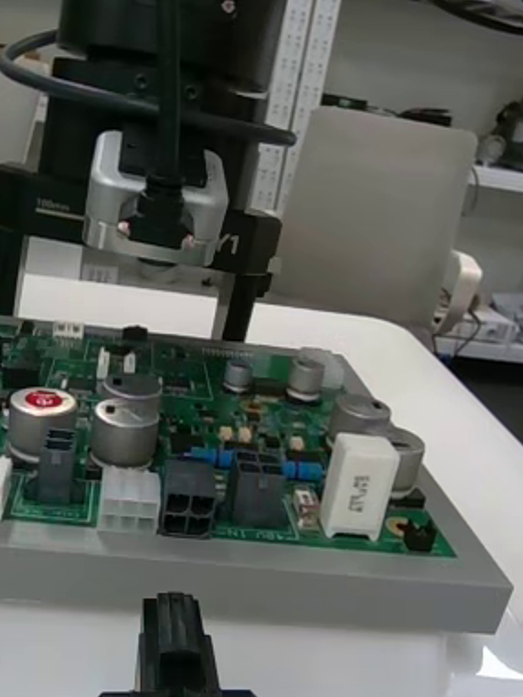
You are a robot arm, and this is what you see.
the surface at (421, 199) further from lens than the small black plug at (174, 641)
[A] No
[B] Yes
B

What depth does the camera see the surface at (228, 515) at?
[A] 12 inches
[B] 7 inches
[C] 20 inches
B

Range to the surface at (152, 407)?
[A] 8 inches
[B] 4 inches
A

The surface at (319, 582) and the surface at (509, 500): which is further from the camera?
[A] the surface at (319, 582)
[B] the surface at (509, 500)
B

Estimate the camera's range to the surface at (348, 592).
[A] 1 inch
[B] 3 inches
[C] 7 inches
C

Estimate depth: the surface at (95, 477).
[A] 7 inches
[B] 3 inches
A

